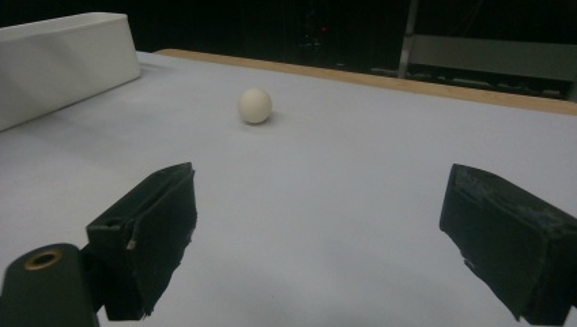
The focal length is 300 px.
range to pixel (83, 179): 27 centimetres
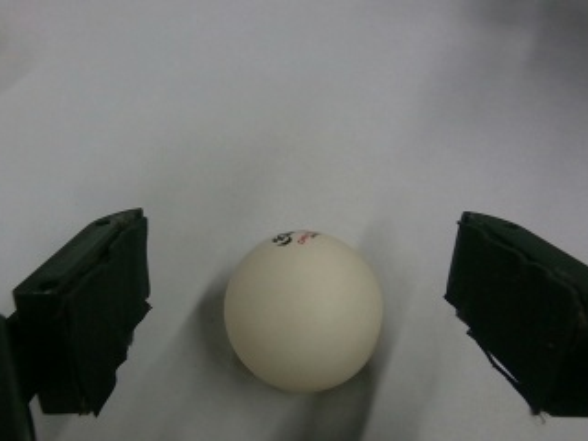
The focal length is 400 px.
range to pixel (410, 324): 13 centimetres
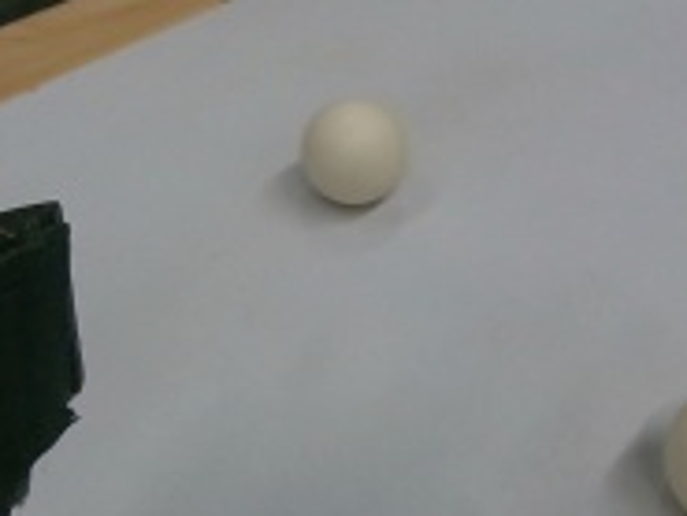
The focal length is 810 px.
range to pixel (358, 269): 29 centimetres
